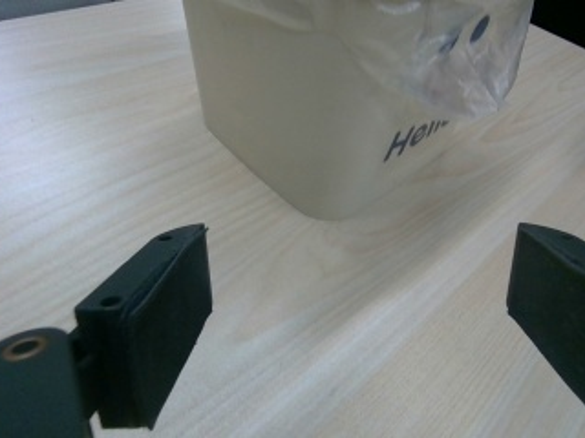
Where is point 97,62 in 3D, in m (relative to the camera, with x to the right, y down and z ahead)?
(-0.153, -0.124, 0.328)

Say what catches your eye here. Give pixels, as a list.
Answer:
- thin clear plastic liner [456,46]

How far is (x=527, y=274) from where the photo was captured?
0.278 ft

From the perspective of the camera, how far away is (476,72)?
0.18 metres

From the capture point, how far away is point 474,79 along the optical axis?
0.18m

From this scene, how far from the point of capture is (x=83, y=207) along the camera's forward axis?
234 millimetres

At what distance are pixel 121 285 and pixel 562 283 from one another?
0.273 feet

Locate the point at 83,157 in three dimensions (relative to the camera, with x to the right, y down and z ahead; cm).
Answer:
(-12.9, -3.8, 25.9)

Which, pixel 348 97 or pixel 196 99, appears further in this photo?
pixel 196 99

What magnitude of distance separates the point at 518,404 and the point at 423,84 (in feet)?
0.50

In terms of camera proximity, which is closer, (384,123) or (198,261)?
(198,261)

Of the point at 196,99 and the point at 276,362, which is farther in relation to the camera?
the point at 196,99

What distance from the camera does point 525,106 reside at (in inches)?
13.61

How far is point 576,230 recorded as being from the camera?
250mm

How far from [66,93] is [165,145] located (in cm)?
9.2

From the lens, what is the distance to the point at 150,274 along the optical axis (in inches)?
3.02

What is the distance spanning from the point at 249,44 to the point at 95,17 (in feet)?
0.87

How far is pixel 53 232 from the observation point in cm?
22.2
